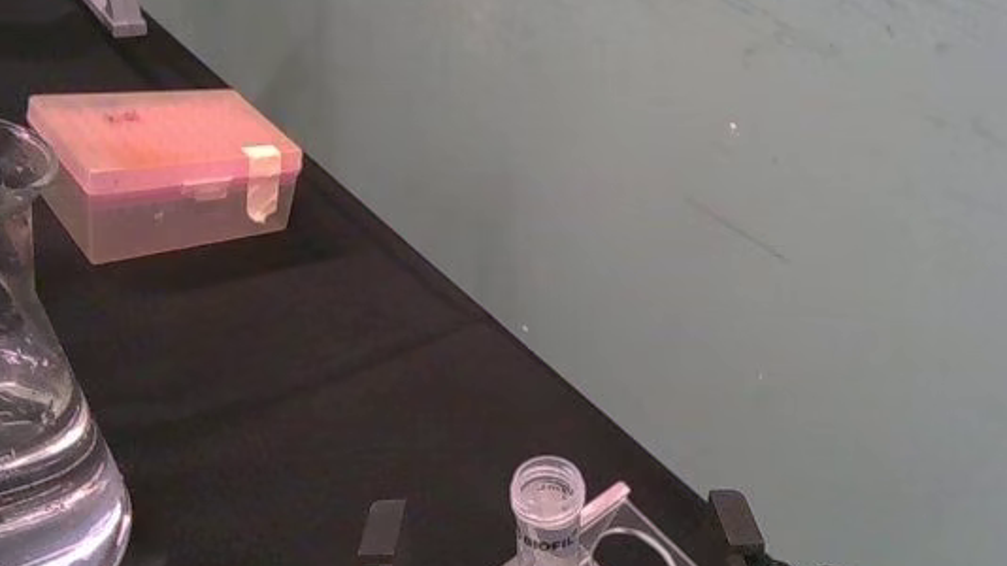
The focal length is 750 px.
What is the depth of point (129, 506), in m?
0.261
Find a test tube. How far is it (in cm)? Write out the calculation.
Position in the image: (547, 485)
Endpoints: (519, 563), (579, 563)
Apparent size = 579 - 519 = 60 px
Physical size ~ 1.5 cm
Distance = focal length * physical size / apparent size = 750 * 1.5 / 60 = 18.8 cm
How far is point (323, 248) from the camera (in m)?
0.450
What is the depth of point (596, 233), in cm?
83.0
